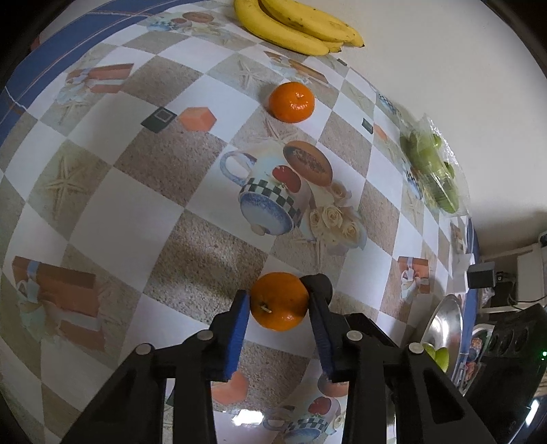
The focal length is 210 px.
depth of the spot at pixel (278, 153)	16.5 cm
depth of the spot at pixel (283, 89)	14.3 cm
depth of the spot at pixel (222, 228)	13.7 cm
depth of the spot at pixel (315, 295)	11.5 cm
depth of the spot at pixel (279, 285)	11.6 cm
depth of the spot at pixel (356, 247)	18.6 cm
